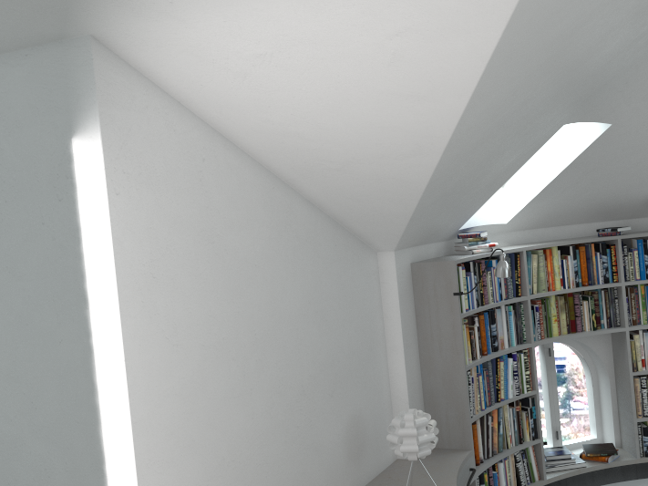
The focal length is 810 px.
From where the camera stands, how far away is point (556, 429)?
34.6 feet

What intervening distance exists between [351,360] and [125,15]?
2784 mm

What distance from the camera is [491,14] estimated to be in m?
2.92

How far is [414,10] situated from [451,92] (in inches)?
24.1

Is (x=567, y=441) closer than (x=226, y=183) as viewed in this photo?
No

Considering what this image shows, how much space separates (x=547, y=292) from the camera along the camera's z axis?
652 centimetres

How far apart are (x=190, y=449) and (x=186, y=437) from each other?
0.07 meters

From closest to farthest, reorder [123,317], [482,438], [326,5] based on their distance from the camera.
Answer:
[326,5], [123,317], [482,438]

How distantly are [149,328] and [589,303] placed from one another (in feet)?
14.2

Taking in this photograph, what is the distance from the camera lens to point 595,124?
581 cm

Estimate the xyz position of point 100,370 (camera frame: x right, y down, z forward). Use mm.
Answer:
(-937, 536, 3465)

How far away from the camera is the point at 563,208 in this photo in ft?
21.8

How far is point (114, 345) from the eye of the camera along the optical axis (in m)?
3.42

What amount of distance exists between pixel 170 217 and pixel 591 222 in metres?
4.43

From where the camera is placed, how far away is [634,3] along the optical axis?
3787 mm

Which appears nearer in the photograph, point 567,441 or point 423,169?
point 423,169

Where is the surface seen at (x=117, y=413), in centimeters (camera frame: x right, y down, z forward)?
(-86, 71, 344)

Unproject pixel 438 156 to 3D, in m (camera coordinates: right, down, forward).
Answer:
(0.59, -0.44, 4.11)

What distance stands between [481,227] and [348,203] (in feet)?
6.36

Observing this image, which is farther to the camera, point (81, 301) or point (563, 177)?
point (563, 177)

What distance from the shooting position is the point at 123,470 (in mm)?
3450

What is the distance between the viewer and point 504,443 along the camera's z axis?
6280mm

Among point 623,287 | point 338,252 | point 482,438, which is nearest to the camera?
point 338,252
